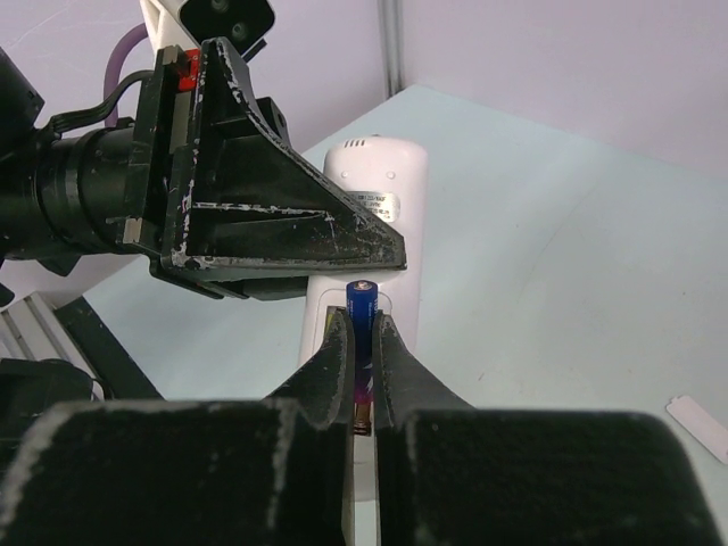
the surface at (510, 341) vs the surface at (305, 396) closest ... surface at (305, 396)
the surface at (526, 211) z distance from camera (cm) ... 59.7
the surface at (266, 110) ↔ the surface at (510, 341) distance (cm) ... 35.4
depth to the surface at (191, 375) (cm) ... 48.7
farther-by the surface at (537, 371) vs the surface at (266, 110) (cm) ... 22.3
